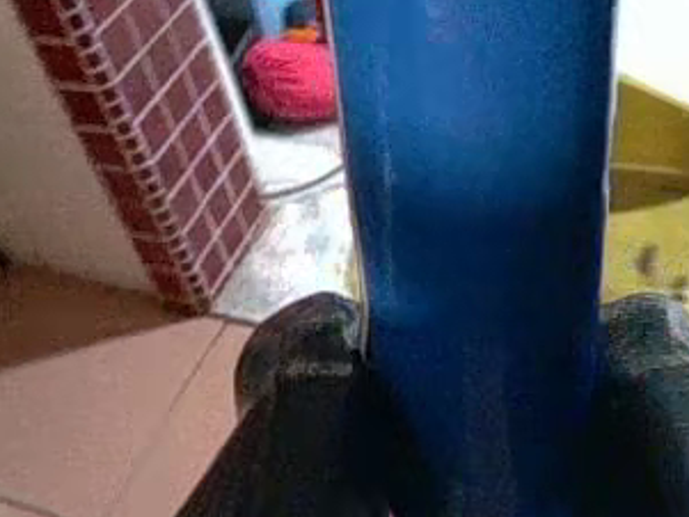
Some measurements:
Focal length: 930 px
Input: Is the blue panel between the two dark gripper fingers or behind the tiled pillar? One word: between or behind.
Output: between
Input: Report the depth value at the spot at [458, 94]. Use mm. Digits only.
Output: 64
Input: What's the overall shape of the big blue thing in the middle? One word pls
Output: rectangular
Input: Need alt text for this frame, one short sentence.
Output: A dark two-fingered gripper with a blue panel between its fingers, above a tiled floor near a doorway.
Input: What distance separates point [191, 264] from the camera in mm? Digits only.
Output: 1068
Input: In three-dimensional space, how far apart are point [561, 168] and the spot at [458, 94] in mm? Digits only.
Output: 9
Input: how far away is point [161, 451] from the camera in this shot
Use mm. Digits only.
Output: 992
